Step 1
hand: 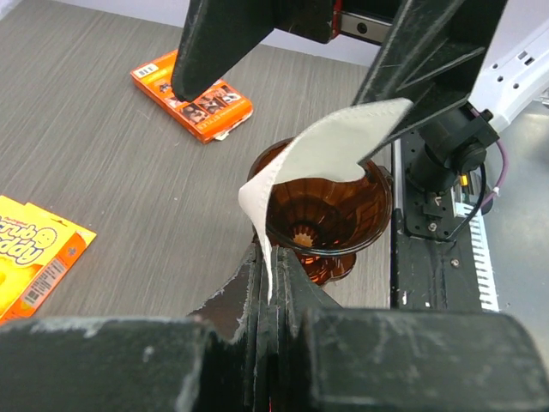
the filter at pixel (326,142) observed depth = 123 millimetres
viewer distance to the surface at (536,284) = 479 millimetres
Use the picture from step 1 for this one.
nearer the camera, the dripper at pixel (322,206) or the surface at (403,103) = The surface at (403,103)
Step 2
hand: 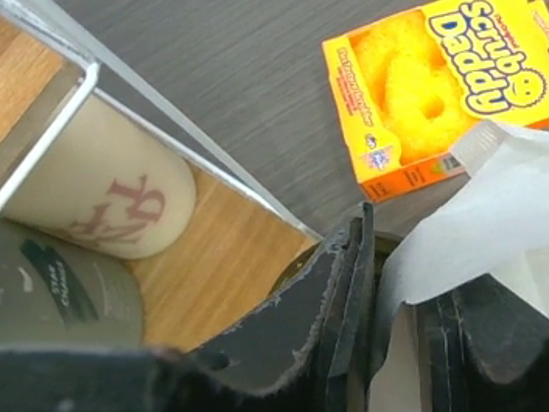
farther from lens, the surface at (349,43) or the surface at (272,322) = The surface at (349,43)
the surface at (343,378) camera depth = 84 millimetres
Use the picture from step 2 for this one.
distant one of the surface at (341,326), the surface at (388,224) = The surface at (388,224)
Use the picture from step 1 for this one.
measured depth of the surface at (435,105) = 161 millimetres
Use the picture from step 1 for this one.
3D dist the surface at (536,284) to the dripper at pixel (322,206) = 355 millimetres
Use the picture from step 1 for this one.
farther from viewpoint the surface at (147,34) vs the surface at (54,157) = The surface at (147,34)
